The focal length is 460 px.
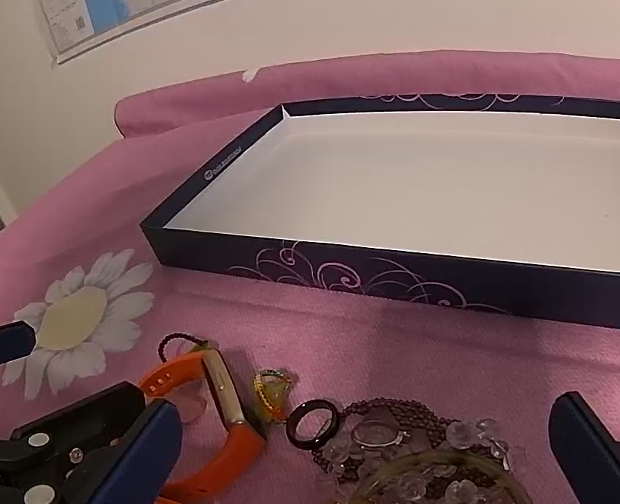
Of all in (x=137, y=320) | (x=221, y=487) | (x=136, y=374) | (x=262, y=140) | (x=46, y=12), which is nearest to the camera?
(x=221, y=487)

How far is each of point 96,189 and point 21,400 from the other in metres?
0.28

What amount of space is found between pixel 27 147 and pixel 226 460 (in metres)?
1.10

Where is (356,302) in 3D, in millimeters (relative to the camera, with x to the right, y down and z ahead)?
(22, 24, 215)

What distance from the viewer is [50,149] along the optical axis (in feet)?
2.89

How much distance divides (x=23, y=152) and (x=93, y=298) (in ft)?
3.10

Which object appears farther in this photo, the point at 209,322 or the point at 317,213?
the point at 317,213

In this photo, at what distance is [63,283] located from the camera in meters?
0.31

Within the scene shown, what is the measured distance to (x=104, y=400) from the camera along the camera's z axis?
0.452ft

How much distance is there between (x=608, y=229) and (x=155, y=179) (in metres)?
0.37

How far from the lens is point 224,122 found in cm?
45.9

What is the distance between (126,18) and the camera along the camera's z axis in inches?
21.43

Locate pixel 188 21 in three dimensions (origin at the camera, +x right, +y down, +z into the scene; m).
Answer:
(-0.158, -0.287, 0.501)

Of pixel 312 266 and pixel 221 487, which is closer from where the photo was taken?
pixel 221 487

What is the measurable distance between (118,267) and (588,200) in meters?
0.31

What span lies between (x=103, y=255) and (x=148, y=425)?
26.6 cm

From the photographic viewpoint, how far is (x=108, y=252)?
0.33 metres

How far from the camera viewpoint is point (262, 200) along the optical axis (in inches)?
12.34

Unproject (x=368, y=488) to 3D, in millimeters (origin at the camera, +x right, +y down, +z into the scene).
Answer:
(17, 73, 126)

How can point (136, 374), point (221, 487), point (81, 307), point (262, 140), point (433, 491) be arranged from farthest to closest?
1. point (262, 140)
2. point (81, 307)
3. point (136, 374)
4. point (221, 487)
5. point (433, 491)

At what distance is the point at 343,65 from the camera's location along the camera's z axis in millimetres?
428

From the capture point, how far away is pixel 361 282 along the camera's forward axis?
0.690 ft

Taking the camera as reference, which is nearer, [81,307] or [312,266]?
[312,266]
